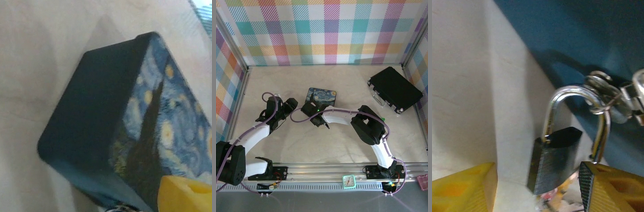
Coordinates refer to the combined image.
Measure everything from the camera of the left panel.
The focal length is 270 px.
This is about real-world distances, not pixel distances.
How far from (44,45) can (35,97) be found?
0.048m

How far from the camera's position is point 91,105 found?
8.39 inches

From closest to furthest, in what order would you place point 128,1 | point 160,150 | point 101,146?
1. point 101,146
2. point 160,150
3. point 128,1

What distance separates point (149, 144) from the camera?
0.695 feet

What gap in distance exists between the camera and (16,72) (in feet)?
0.678

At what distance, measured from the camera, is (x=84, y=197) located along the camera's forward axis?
0.261 m

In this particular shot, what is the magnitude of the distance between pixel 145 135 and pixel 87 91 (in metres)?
0.059

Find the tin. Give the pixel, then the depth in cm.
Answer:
[134, 130], 19.7 cm

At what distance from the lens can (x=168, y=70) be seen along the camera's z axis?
0.812 feet

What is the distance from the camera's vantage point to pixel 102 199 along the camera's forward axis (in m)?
0.246

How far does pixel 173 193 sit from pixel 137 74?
129mm

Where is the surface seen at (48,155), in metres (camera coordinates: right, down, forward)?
(-0.045, 0.039, 0.213)

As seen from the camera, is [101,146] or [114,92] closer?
[101,146]

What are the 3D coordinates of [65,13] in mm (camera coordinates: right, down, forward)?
(-39, -90, 256)

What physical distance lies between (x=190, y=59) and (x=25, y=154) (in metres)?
0.389

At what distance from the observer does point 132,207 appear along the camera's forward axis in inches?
9.00

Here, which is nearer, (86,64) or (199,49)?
(86,64)

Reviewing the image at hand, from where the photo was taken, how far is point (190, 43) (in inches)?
20.48
